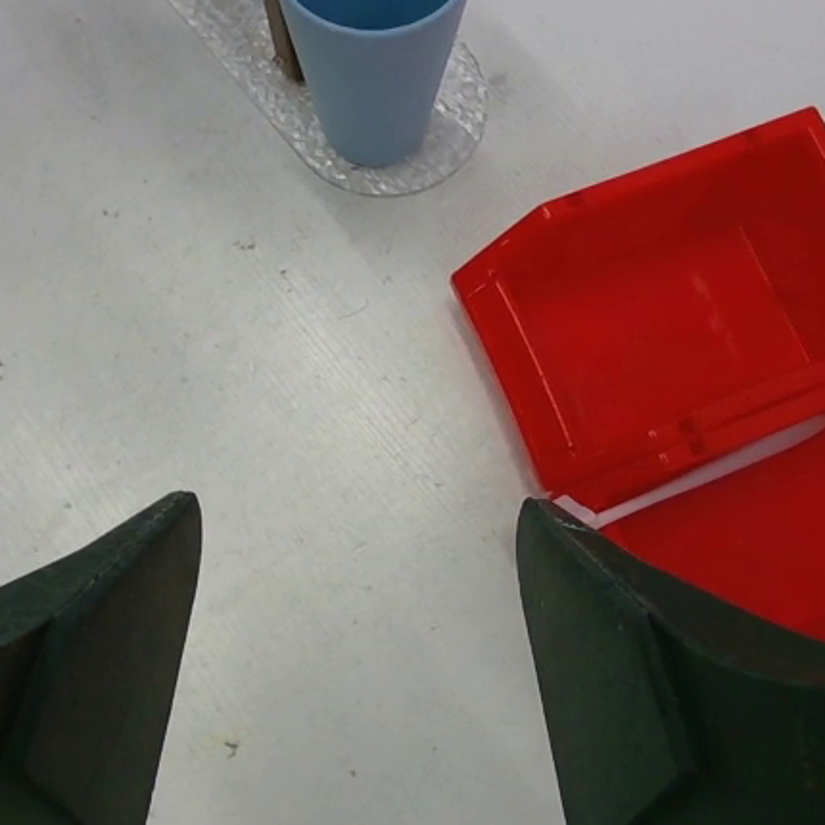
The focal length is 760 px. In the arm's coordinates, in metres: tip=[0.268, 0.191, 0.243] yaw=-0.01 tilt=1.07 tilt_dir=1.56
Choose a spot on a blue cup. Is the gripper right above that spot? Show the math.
Blue cup: pixel (401, 39)
Going straight down, the gripper lands at: (364, 555)
Offset right in the image ≈ 0.015 m
Offset up in the image ≈ 0.198 m
Image right, in the arm's axes = (cos(yaw), sin(yaw)) = (cos(-0.01), sin(-0.01)) = (1.000, -0.010)
Image up, in the arm's axes = (-sin(yaw), cos(yaw)) = (0.010, 1.000)
Move = offset right × image right + offset up × image up = 0.015 × (1.000, -0.010) + 0.198 × (0.010, 1.000) = (0.017, 0.198) m
Goal = tip + move = (0.268, 0.191) + (0.017, 0.198) = (0.285, 0.389) m
Distance to move = √(0.017² + 0.198²) = 0.199 m
Lined up (within 0.02 m)? 0.199 ≥ 0.02, so no
